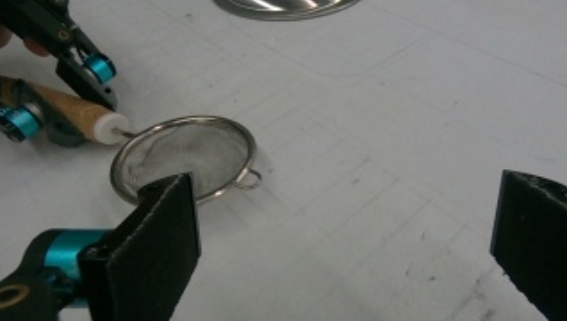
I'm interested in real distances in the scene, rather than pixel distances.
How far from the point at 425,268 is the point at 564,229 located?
3.44 inches

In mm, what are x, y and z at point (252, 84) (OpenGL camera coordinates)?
(-20, 49, -257)

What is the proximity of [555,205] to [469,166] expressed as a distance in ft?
0.397

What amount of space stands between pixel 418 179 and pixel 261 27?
18.4 cm

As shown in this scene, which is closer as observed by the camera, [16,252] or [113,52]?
[16,252]

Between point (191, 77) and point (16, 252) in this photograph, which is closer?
point (16, 252)

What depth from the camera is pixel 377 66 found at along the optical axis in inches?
10.18

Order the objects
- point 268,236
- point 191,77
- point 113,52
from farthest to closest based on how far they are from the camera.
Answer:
point 113,52, point 191,77, point 268,236

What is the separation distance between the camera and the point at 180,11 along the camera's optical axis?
0.341m

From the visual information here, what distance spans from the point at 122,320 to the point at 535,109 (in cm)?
23.6

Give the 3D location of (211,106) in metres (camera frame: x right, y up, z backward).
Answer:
(-0.044, 0.034, -0.245)

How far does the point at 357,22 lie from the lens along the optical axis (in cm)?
30.2

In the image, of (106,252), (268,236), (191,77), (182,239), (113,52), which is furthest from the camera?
(113,52)

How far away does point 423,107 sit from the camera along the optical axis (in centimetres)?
22.6

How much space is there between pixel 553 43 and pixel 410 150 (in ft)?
0.498

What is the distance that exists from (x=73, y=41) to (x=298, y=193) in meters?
0.151

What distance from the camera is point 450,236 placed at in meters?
0.165

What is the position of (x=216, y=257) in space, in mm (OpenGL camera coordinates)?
(-29, -43, -170)

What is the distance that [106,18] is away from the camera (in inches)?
13.51

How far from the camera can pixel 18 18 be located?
21.1 centimetres

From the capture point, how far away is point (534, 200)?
0.083 m

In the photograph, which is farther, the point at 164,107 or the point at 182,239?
the point at 164,107

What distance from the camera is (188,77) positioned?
0.270m
